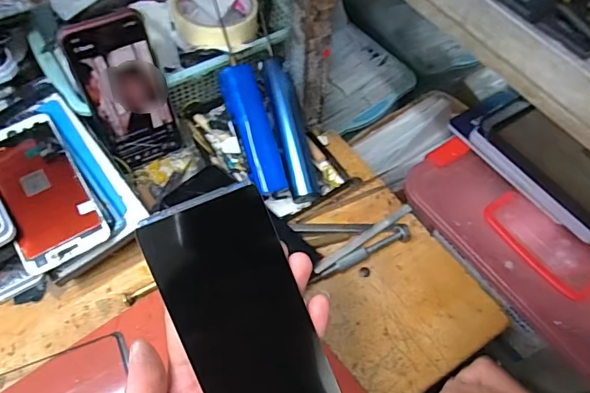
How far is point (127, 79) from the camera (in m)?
0.444
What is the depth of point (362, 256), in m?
0.449
